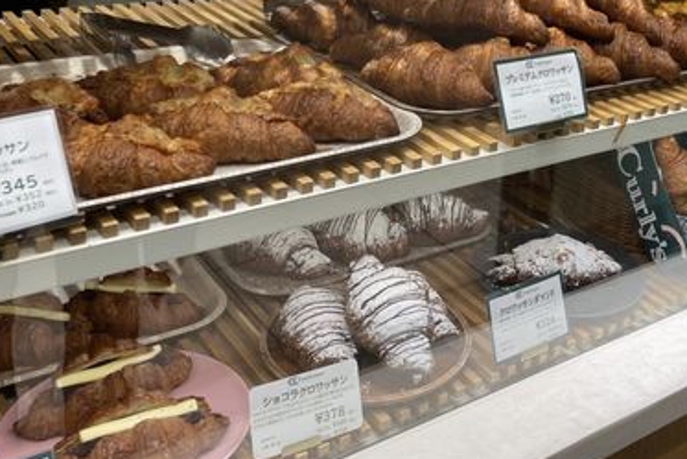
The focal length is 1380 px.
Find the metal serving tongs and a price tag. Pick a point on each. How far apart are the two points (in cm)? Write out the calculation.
Metal serving tongs: pixel (185, 37), depth ≈ 132.4 cm
Price tag: pixel (304, 410), depth ≈ 115.5 cm
Gap in the image plane ≈ 34.1 cm
Depth gap = 132.4 - 115.5 = 16.9 cm
Straight-line distance = sqrt(gap in the image plane^2 + depth gap^2) = sqrt(34.1^2 + 16.9^2) = 38.1 cm
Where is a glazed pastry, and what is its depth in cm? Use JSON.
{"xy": [102, 389], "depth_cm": 110.7}
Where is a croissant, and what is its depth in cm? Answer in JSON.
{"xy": [232, 128], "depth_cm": 110.1}
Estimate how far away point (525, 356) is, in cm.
133.1
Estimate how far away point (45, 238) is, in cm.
98.1
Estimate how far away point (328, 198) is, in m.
1.098
